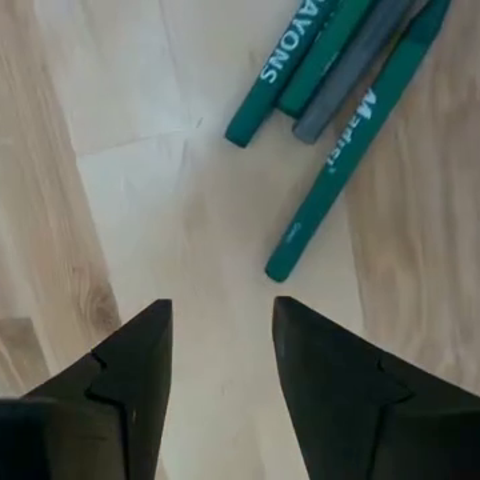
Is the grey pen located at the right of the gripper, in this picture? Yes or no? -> Yes
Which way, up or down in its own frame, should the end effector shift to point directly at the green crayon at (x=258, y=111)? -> Up
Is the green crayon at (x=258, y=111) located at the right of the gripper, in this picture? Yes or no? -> Yes
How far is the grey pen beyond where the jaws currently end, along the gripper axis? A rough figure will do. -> 3 centimetres
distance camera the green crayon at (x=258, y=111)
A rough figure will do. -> 12 centimetres
